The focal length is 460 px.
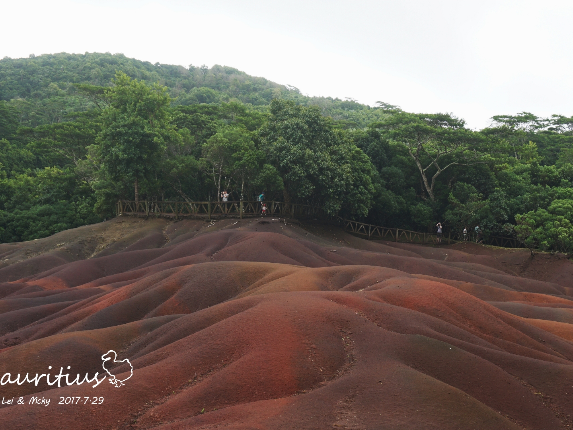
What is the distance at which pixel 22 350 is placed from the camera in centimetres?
1779

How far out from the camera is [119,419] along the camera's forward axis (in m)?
11.8

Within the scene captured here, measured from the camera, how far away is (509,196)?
4971 cm

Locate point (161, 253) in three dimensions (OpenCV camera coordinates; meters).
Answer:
(-9.51, 2.91, 36.05)

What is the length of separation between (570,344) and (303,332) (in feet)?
36.2

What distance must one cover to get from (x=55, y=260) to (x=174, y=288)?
18.6 m

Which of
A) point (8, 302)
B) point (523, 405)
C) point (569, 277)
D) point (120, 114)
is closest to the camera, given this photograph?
point (523, 405)

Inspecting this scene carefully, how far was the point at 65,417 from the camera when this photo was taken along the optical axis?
11.7 m

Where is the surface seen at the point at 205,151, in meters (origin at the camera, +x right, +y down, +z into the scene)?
(-7.56, -5.99, 44.04)

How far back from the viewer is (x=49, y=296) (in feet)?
92.2

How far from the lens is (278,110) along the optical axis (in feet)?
157

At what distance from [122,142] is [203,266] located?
24080 millimetres

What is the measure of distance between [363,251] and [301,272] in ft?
53.8

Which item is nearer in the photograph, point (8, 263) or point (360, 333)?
point (360, 333)

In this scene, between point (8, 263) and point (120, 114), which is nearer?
point (8, 263)

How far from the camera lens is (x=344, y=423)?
1043 centimetres

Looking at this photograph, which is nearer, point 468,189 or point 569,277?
point 569,277

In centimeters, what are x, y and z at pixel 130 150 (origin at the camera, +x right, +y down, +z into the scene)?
(-1454, -607, 4437)

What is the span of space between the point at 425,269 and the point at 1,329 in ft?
88.4

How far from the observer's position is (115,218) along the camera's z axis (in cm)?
4725

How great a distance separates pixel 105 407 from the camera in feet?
39.5

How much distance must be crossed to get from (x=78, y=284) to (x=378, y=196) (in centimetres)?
3069

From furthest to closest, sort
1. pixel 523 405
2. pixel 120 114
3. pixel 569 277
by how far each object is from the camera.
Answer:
pixel 120 114 → pixel 569 277 → pixel 523 405
